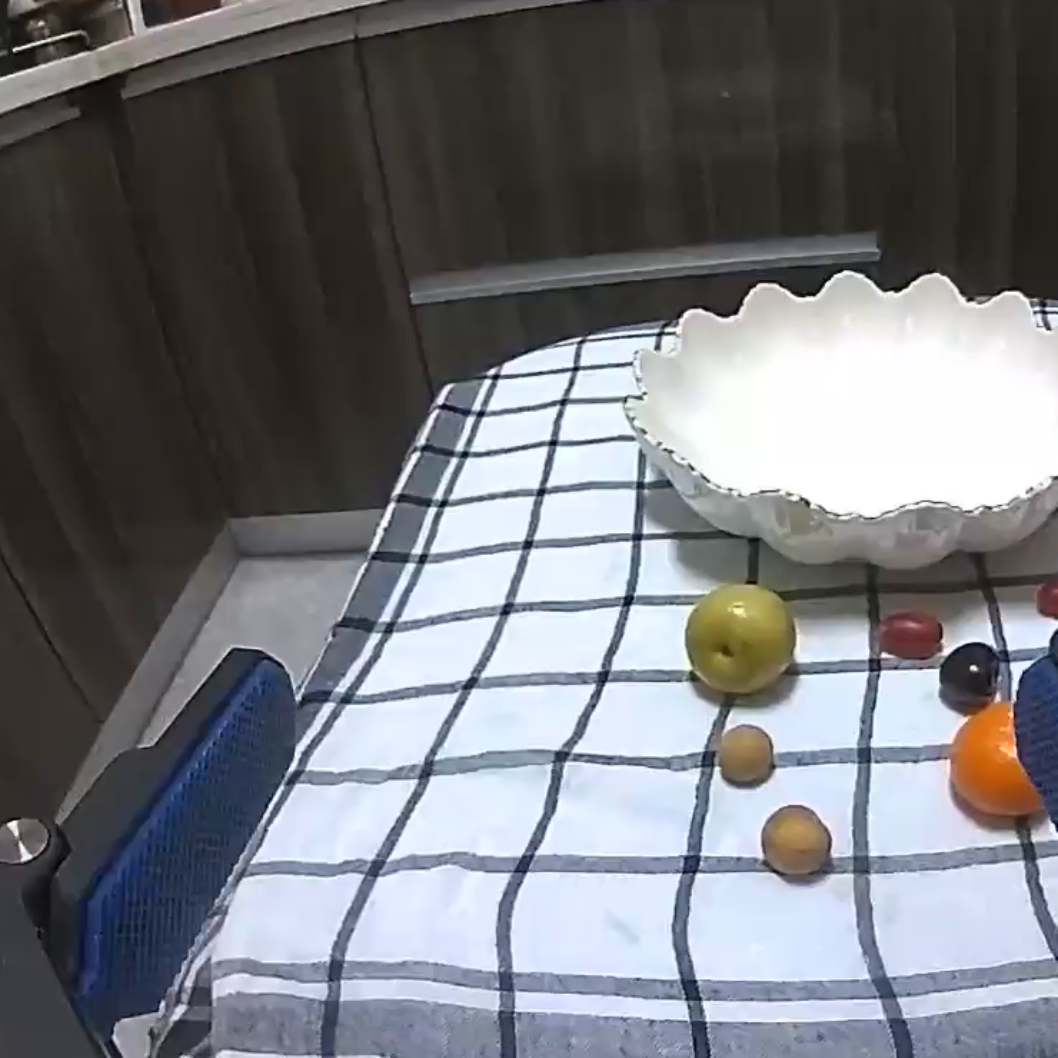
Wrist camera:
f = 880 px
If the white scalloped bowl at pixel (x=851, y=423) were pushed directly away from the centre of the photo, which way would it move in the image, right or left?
Right

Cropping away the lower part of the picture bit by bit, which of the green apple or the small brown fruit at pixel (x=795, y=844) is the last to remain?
The green apple

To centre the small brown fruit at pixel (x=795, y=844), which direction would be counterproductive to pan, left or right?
Left

